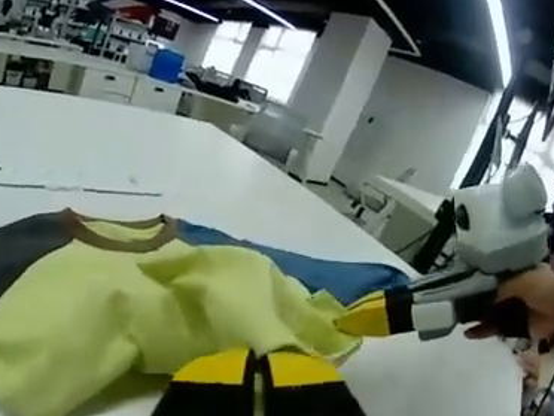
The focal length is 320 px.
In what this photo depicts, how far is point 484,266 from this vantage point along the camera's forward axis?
0.627ft

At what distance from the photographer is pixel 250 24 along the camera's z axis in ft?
19.255

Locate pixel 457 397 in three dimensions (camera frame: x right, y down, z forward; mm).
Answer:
(221, 221, 278)

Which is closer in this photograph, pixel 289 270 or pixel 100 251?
pixel 100 251

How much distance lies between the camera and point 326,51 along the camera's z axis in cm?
426.5

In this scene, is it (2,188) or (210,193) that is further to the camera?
(210,193)

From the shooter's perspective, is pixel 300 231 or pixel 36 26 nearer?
pixel 300 231

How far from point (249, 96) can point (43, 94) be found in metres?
3.930

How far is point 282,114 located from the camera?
298.5cm

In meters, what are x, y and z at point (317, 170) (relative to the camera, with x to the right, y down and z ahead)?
(0.615, -0.557, 4.655)

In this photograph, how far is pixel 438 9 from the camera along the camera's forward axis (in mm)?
2799

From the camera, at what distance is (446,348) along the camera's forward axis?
374 millimetres

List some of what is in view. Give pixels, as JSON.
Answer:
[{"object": "garment", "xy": [137, 307]}]

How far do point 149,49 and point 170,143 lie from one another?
2.262 m

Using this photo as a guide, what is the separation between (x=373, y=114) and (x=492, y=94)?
6.950 ft

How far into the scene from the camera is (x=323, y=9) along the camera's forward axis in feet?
14.350

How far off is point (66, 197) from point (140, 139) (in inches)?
13.20

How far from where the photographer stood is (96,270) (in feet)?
0.768
